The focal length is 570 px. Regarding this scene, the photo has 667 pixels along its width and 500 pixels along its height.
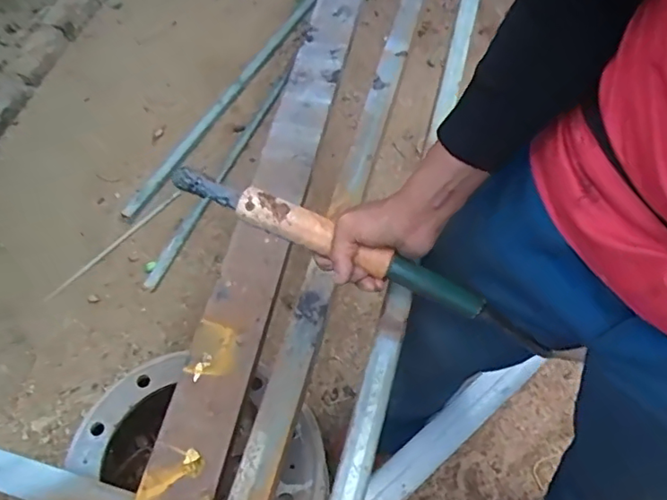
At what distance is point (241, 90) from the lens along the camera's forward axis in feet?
5.788

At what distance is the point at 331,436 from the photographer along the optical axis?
3.961ft

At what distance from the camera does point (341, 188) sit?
3.103ft

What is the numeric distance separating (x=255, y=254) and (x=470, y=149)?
1.619ft

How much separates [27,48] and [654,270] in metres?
2.241

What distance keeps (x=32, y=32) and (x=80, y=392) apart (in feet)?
4.981

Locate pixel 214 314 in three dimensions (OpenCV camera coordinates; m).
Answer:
(-0.186, 0.102, 0.881)

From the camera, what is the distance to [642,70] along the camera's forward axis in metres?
0.369

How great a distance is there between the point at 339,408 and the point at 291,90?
2.256 feet

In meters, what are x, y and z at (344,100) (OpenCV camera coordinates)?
(0.032, -0.437, 1.655)

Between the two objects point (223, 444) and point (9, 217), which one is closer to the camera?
point (223, 444)

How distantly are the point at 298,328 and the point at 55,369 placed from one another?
78.5 centimetres

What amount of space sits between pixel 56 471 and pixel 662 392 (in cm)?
77.4

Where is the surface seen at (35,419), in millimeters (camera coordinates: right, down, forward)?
(-662, 377, 1240)

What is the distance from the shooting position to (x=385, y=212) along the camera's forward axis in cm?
52.5

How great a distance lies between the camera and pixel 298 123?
3.514 feet

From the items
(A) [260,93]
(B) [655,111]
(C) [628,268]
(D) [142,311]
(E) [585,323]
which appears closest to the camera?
(B) [655,111]

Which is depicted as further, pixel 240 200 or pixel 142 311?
pixel 142 311

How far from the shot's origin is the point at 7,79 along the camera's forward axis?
1921mm

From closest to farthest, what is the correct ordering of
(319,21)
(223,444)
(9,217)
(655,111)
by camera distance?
(655,111)
(223,444)
(319,21)
(9,217)

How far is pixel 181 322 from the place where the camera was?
1.371 metres

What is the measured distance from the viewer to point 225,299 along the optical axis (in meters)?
0.898

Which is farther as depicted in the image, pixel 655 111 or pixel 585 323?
pixel 585 323
